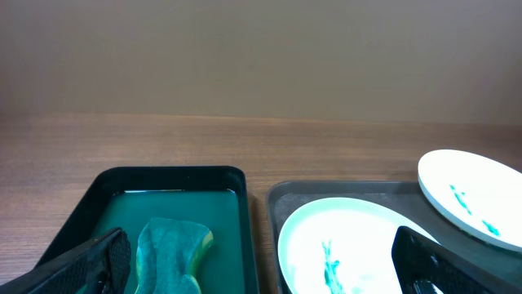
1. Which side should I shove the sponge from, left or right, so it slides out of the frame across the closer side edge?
right
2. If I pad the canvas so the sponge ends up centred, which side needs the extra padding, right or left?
left
